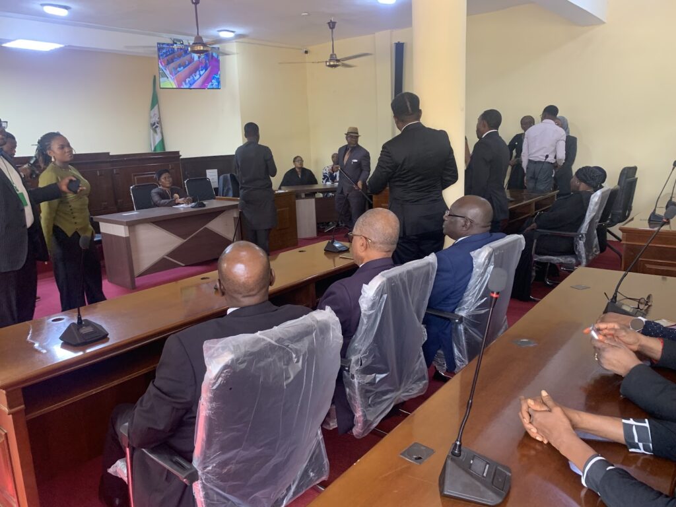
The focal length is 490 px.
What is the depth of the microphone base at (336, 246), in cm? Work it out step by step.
Edge pixels: (324, 247), (349, 248)
Physical span: about 16.5 cm
Apparent span = sqrt((349 - 324)^2 + (248 - 247)^2) = 25 px
Depth = focal length * physical span / apparent span = 490 * 16.5 / 25 = 323.4 cm
